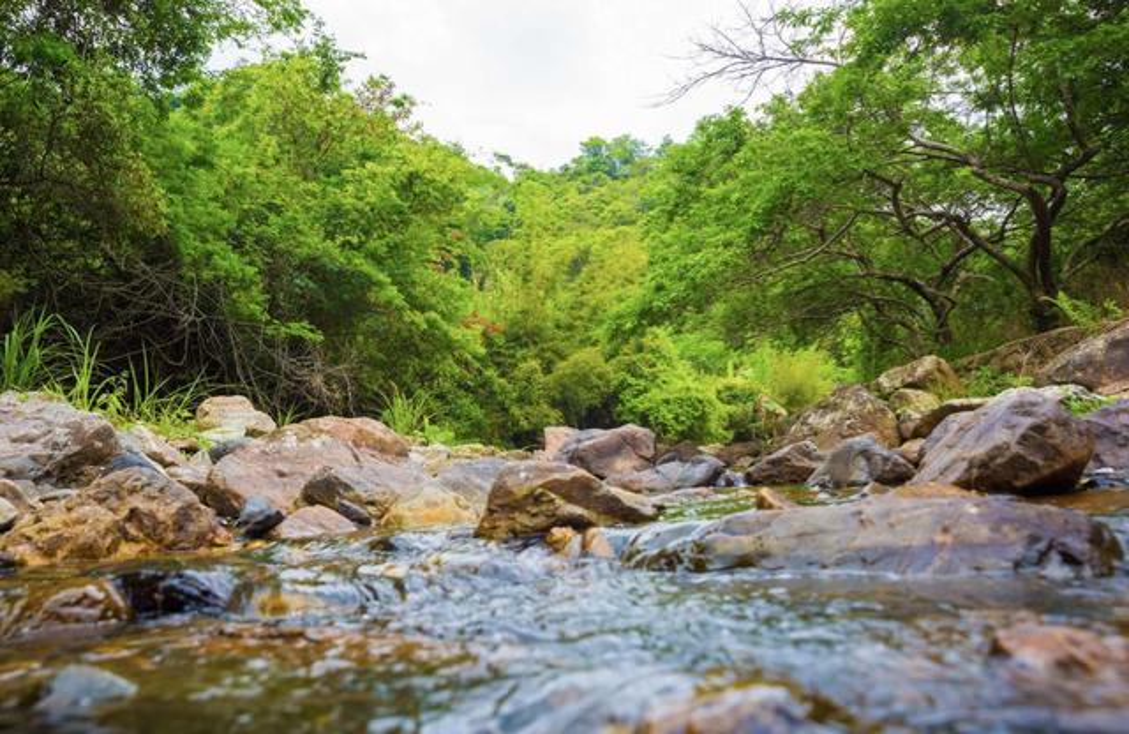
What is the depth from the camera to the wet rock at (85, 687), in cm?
190.4
